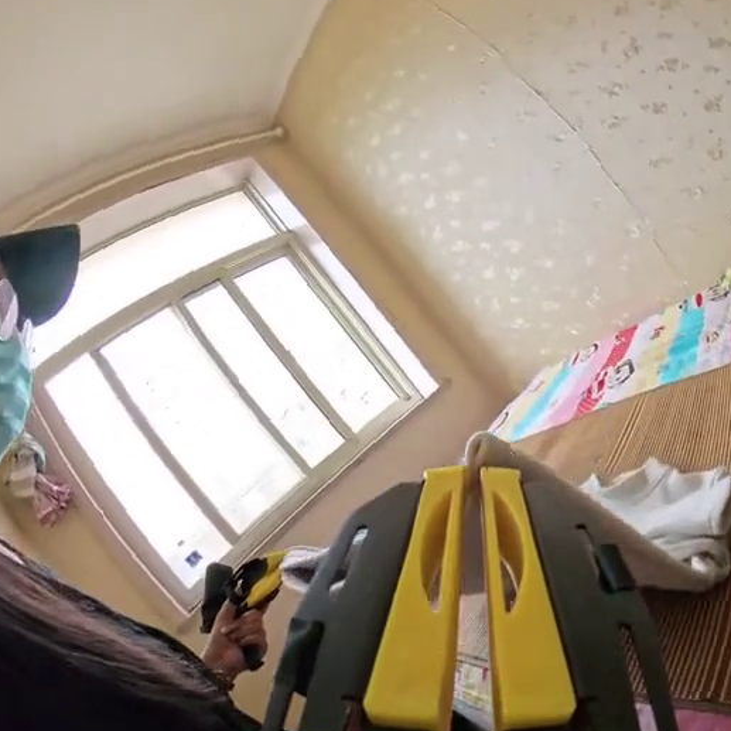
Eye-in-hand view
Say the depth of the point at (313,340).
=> Close to 248.2 cm.
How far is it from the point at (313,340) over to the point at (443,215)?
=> It comes to 103.6 cm.
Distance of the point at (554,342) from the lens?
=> The depth is 195.6 cm.
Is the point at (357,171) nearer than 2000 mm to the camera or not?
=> No
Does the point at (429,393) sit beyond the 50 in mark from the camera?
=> Yes
